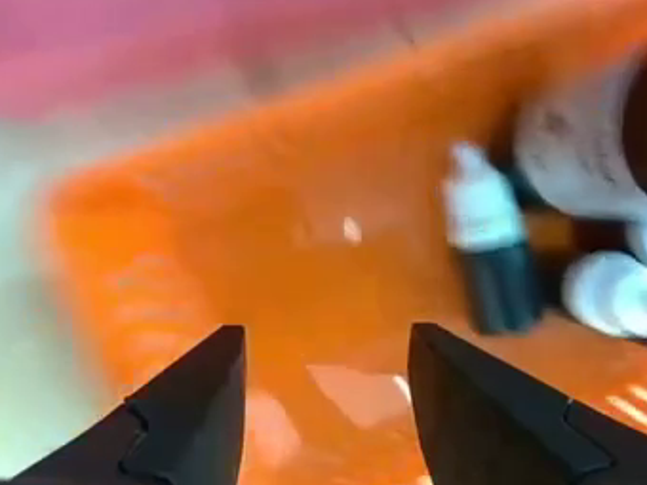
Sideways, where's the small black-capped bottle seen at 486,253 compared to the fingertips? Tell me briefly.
It's 39 mm to the right.
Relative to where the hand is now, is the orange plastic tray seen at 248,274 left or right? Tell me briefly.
Left, judging by the image.
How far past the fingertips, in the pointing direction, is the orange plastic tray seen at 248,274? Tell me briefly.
It's 55 mm.
